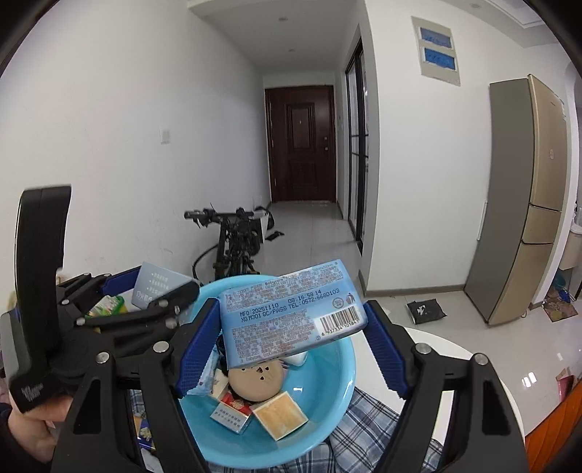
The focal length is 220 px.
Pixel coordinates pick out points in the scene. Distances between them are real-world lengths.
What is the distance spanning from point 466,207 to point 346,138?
2078mm

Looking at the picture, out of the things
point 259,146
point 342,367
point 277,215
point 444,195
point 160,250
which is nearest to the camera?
point 342,367

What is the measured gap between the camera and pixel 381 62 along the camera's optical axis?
0.94 metres

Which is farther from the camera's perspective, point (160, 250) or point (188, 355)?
point (160, 250)

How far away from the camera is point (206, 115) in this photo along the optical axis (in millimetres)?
1534

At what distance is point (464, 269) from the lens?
1.46 meters

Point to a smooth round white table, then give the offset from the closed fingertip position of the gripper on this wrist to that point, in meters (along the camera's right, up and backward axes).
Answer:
(458, 349), offset (0.386, -0.207, -0.230)

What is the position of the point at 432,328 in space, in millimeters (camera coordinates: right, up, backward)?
(995, -591, -1246)

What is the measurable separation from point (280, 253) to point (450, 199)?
68.35 inches

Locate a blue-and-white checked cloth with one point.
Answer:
[367, 433]

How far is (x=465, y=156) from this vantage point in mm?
1097

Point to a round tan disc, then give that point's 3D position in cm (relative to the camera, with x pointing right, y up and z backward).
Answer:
[256, 378], at (-4.8, -19.6, -27.9)

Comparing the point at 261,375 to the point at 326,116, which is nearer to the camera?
the point at 261,375

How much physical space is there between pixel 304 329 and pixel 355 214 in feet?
9.13

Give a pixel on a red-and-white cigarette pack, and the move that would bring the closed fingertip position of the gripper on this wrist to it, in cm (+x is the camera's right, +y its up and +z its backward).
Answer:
[231,409], offset (-9.3, -22.7, -14.4)

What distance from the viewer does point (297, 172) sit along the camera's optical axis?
3.96 metres

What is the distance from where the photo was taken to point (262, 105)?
3.23 meters

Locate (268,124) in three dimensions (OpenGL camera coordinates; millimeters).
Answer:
(-390, 2130, -3614)

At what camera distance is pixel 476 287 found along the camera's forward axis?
1330 mm

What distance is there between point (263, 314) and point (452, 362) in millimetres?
90

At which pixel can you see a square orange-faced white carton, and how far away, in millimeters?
(279, 415), 239 millimeters

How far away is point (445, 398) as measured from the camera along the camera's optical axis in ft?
0.87
